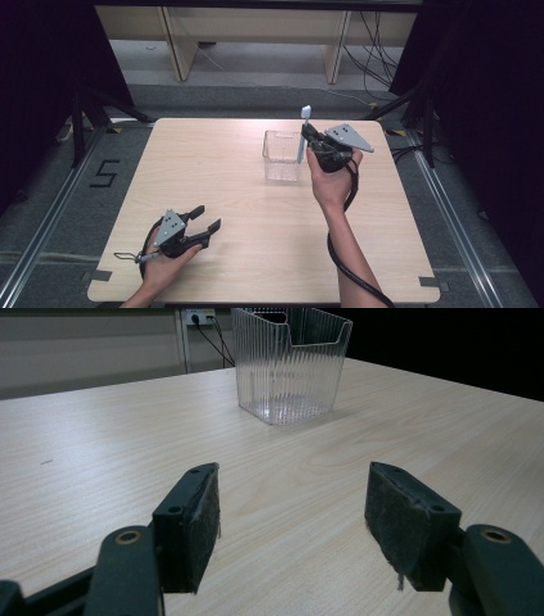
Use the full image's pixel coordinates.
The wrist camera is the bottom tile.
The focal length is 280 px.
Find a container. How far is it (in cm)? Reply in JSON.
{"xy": [289, 366], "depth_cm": 28.2}
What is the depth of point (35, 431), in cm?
27.8
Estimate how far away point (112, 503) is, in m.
0.19
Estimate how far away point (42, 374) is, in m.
1.25
